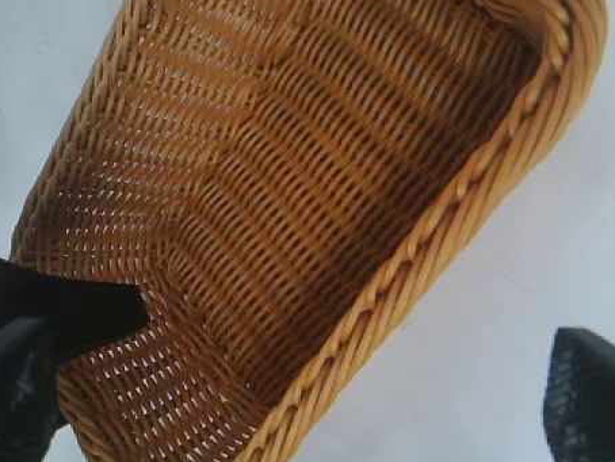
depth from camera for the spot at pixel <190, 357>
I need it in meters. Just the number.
0.357
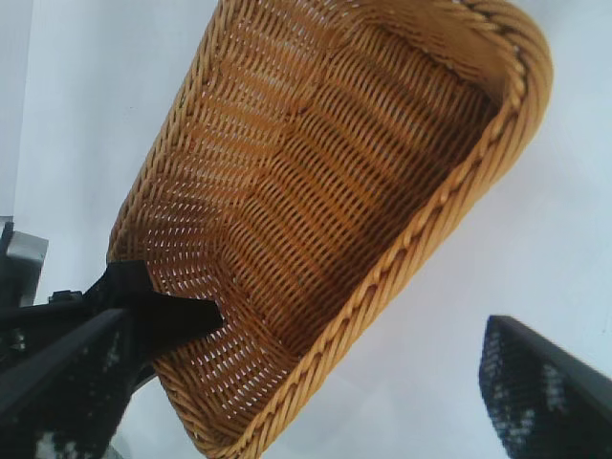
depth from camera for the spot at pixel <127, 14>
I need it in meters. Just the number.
0.475
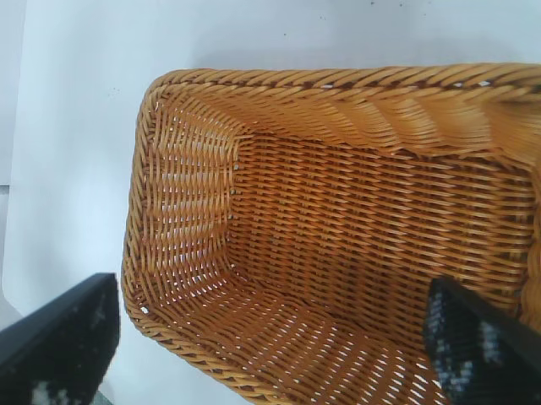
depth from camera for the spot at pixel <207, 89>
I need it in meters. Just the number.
0.276
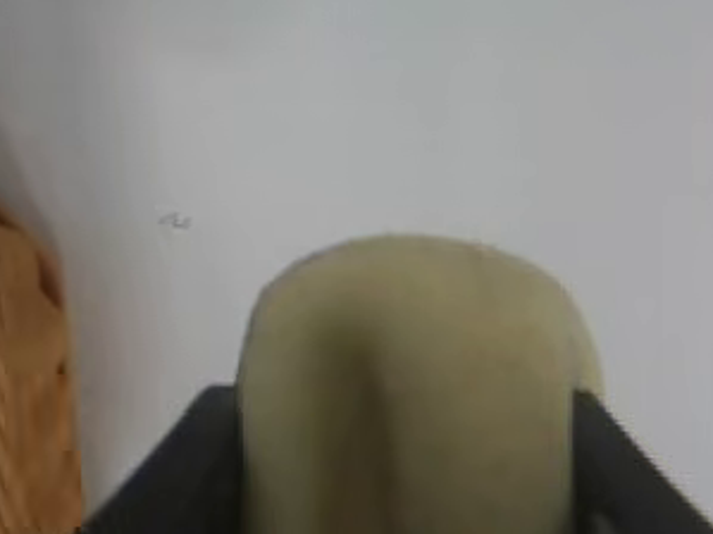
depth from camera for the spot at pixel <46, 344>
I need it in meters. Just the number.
0.287
